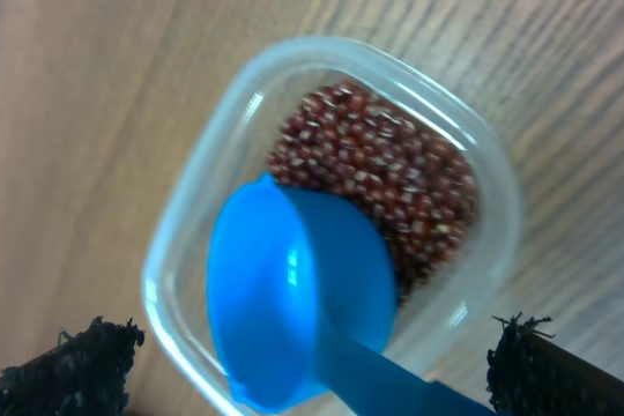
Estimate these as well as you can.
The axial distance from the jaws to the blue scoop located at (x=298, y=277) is 81 mm.
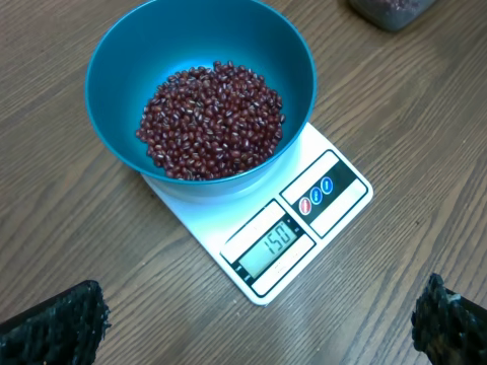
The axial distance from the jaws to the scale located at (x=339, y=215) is 188 mm.
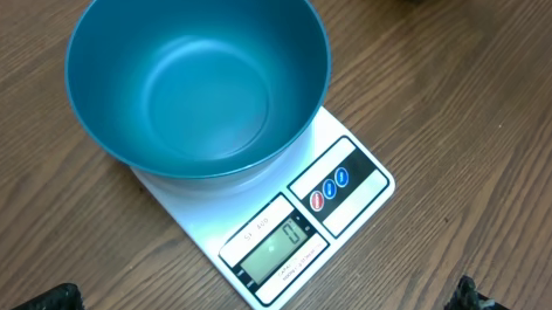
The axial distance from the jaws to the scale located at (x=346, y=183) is 198 mm.
